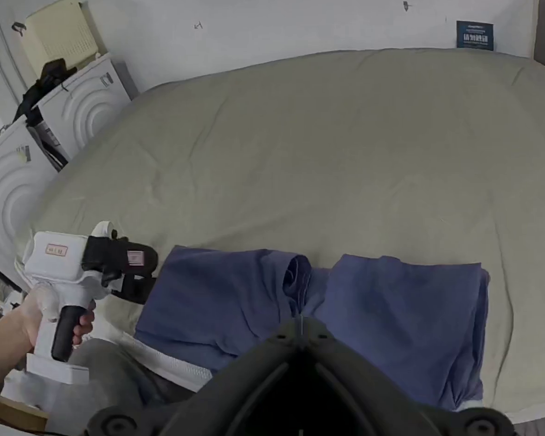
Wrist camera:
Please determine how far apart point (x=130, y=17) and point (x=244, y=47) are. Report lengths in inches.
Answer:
about 30.1 in
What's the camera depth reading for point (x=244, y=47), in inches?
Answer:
about 43.5 in
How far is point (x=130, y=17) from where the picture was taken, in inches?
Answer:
about 42.9 in
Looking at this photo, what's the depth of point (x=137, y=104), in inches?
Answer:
about 46.7 in
